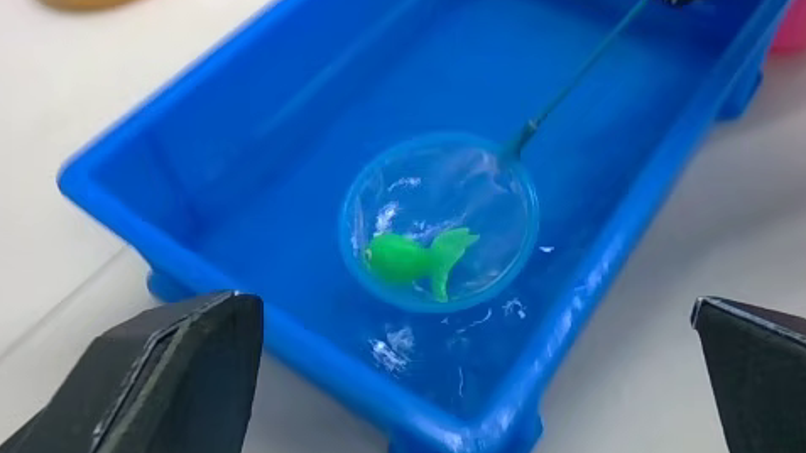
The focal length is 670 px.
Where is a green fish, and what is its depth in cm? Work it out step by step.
Location: (396, 259)
Opposite edges: (373, 237), (453, 265)
Apparent size = √((453 − 373)² + (265 − 237)²) = 85 px
Real size ≈ 3.3 cm
Depth = focal length × real size / apparent size = 670 × 3.3 / 85 = 26.0 cm
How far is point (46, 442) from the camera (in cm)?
5.8
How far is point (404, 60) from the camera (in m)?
0.35
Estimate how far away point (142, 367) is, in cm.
6.7
